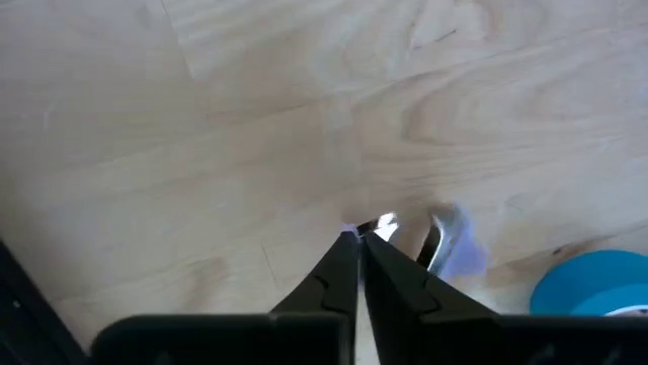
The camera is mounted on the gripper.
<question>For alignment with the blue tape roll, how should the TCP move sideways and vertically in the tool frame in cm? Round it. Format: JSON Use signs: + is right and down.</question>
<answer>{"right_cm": 11, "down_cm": 3}</answer>
